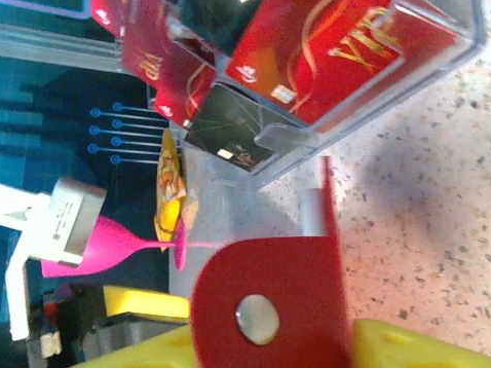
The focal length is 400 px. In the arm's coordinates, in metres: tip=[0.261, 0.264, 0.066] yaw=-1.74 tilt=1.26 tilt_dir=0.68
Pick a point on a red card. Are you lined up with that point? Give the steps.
Red card: at (181, 77)
Going straight down, the gripper lands at: (468, 329)
Offset right in the image ≈ -0.118 m
Offset up in the image ≈ 0.124 m
Image right, in the arm's axes = (cos(yaw), sin(yaw)) = (cos(-1.74), sin(-1.74)) = (-0.168, -0.986)
Image up, in the arm's axes = (-sin(yaw), cos(yaw)) = (0.986, -0.168)
Move = offset right × image right + offset up × image up = -0.118 × (-0.168, -0.986) + 0.124 × (0.986, -0.168) = (0.142, 0.096) m
New position = tip + move = (0.261, 0.264) + (0.142, 0.096) = (0.403, 0.360) m
Distance to move = √(0.142² + 0.096²) = 0.171 m
Lined up (within 0.02 m)? 0.171 ≥ 0.02, so no
